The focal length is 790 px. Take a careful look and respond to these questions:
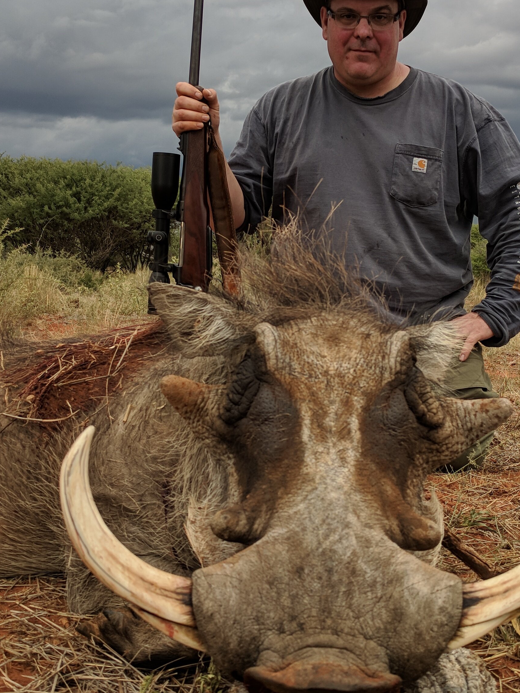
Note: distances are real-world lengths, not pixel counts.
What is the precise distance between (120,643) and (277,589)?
118 cm

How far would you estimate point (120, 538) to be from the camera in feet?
9.03

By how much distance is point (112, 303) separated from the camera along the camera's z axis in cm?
820

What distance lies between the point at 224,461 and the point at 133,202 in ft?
53.1

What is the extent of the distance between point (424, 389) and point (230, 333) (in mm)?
620

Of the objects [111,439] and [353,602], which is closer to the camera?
[353,602]

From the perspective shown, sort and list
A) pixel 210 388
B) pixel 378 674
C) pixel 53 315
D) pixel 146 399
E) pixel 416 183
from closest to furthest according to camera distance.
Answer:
pixel 378 674 < pixel 210 388 < pixel 146 399 < pixel 416 183 < pixel 53 315

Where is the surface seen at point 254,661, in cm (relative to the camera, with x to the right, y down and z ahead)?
(-1, 56, 143)

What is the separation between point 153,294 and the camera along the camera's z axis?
2.38 m

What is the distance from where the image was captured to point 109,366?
3.08 metres

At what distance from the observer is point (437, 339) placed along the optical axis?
7.31ft

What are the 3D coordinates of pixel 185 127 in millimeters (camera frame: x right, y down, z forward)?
(-342, -1008, 3628)

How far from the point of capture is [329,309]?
7.61ft

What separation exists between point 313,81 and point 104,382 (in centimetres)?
251

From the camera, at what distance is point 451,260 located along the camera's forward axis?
4.45 metres

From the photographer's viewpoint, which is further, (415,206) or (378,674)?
(415,206)

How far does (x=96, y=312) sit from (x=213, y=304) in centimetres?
562

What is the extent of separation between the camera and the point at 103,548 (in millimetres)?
1612

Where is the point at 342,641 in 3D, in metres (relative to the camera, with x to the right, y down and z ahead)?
(0.14, 0.51, 1.36)

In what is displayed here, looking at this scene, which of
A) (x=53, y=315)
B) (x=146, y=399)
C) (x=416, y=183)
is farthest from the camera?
(x=53, y=315)

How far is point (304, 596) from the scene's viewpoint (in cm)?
143

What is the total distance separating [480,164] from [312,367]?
2.77 metres

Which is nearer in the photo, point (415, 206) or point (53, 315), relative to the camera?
point (415, 206)
